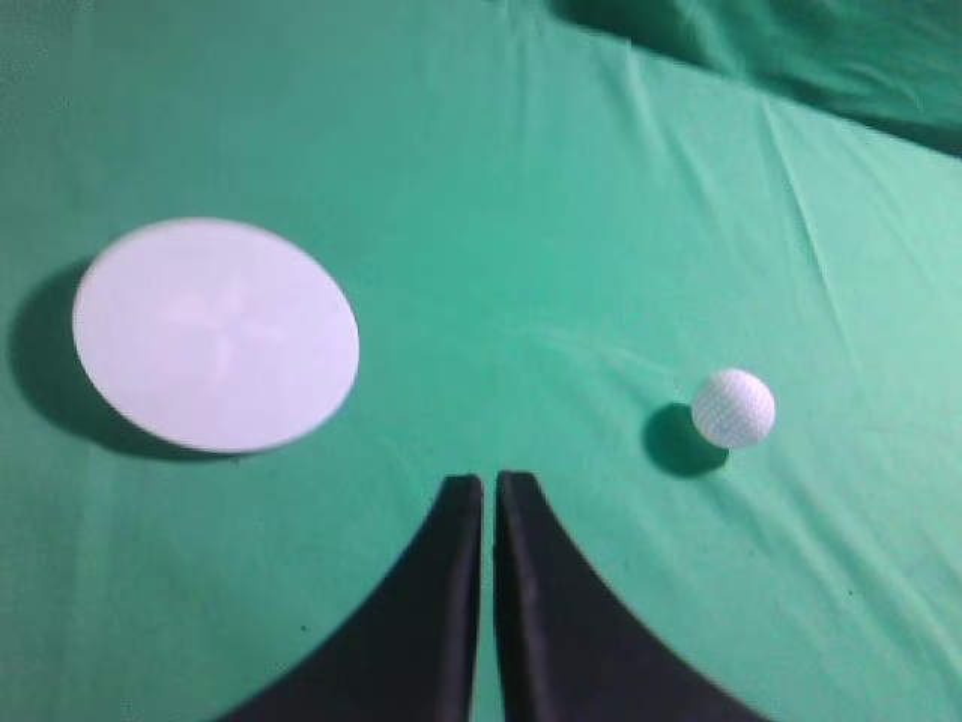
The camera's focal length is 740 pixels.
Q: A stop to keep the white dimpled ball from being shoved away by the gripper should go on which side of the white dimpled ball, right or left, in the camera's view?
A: right
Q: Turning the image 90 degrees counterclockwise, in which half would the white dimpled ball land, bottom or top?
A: top
